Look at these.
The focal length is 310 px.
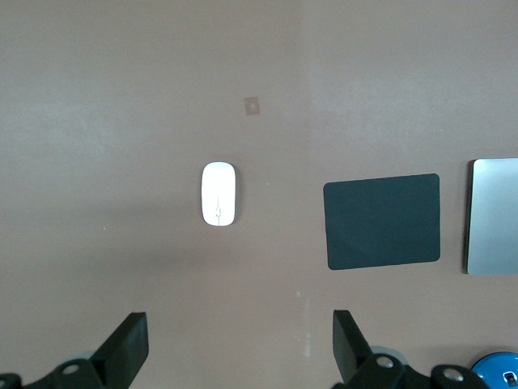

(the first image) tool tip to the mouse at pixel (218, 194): 0.391 metres
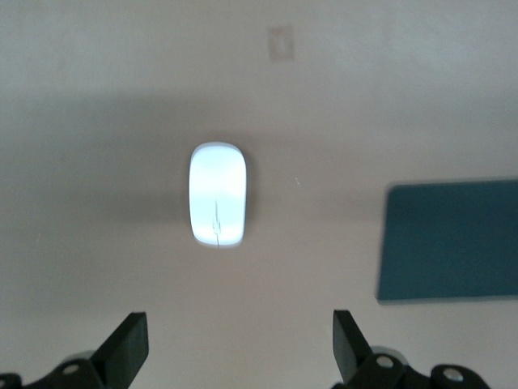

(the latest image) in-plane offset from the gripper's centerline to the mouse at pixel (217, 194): 0.035 metres left / 0.051 metres up
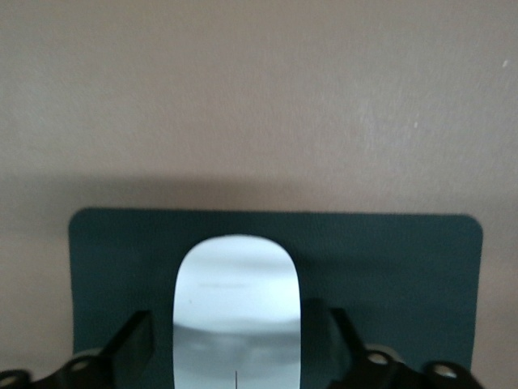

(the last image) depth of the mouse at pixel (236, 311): 0.145 metres
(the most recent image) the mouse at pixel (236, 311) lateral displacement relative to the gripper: 0.001 metres left
